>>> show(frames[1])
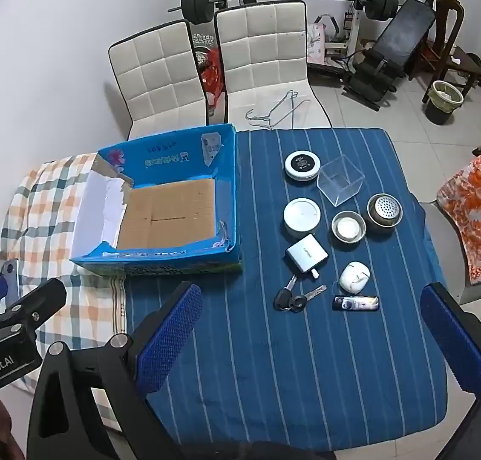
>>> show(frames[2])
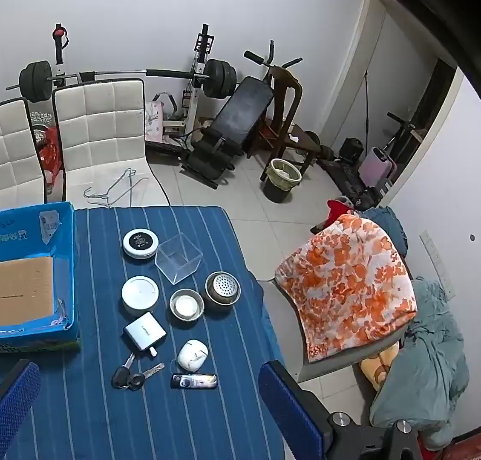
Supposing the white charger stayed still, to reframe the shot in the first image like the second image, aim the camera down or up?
up
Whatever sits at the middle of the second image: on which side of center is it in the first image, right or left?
right
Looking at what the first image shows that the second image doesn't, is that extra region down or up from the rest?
down
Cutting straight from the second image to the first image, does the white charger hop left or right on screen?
right
